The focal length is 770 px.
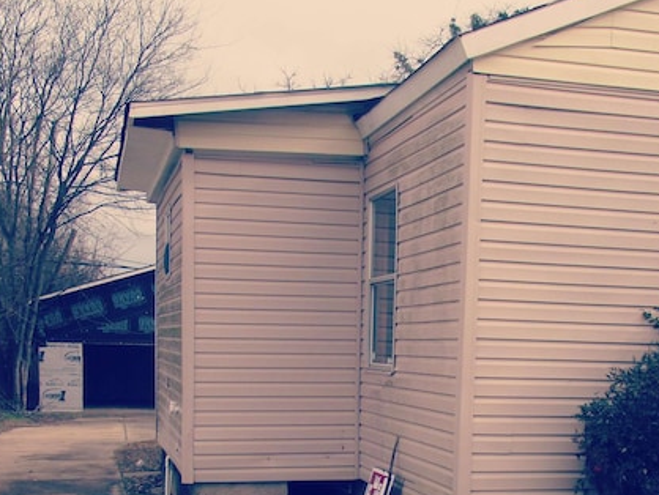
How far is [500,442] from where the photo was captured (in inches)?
199

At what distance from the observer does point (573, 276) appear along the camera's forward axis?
5250mm

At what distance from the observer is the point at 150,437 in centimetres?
1490

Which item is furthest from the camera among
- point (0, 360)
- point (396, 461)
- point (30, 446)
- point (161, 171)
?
point (0, 360)

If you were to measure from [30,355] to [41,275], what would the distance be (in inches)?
92.2

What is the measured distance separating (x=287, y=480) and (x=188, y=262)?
212cm

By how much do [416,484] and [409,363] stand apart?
0.90m

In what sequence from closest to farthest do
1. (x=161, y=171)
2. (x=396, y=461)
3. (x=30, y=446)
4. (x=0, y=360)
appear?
(x=396, y=461) < (x=161, y=171) < (x=30, y=446) < (x=0, y=360)

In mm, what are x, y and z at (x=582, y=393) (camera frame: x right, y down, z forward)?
(1713, 991, 5230)

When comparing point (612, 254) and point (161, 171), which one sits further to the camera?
point (161, 171)

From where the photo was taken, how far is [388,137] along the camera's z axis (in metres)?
6.53

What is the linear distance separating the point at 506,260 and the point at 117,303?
18.8 metres

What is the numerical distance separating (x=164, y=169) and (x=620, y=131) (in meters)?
4.66

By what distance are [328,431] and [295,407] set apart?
37 centimetres

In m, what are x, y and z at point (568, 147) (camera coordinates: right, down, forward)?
(1.61, -0.67, 5.29)

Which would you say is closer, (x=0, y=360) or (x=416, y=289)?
(x=416, y=289)

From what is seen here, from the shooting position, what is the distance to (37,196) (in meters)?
21.8

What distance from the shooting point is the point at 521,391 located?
5111 millimetres

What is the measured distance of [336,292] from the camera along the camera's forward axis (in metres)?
6.95

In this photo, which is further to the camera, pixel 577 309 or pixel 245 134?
pixel 245 134

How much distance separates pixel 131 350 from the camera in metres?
24.4

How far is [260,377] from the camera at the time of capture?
6.77 m

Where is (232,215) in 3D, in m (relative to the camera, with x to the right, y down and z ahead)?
(-0.86, -0.28, 6.79)
